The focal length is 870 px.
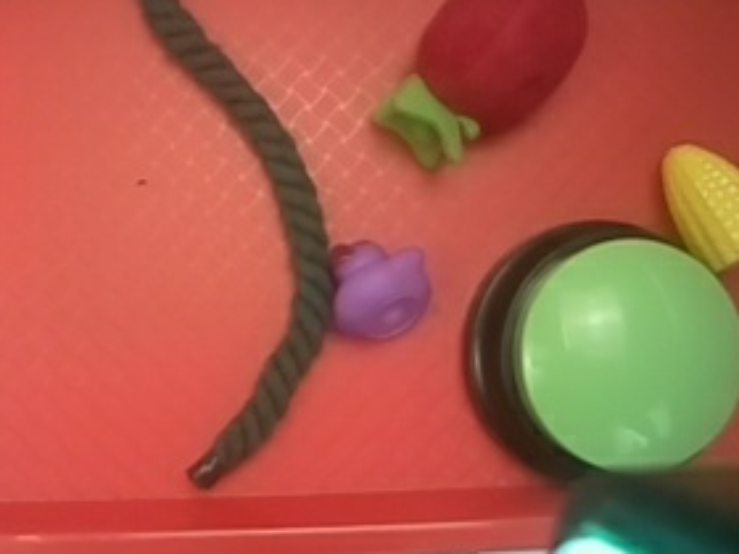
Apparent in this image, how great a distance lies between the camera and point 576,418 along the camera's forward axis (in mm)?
274

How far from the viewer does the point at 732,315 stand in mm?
288

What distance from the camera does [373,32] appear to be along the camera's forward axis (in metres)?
0.311

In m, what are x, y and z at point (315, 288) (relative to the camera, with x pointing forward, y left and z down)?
(0.294, 0.018, 0.004)

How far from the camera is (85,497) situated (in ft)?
0.917

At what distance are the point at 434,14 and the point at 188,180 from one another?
4.13 inches

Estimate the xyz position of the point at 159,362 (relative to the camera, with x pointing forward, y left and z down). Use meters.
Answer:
(0.289, 0.070, 0.029)

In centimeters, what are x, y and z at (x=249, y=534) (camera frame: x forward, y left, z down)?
(27.6, 3.8, 8.3)

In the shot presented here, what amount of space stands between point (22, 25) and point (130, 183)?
6.9 centimetres

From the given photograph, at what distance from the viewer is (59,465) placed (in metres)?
0.279

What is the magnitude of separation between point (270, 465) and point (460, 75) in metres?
0.141

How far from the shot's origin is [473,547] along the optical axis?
28.6 centimetres

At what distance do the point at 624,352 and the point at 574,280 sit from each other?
0.026 meters

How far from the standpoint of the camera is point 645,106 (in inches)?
12.74

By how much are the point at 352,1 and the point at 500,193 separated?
0.280ft

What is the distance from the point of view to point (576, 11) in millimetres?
281

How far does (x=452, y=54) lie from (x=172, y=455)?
0.519 feet

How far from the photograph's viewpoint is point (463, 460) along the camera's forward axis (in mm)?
300
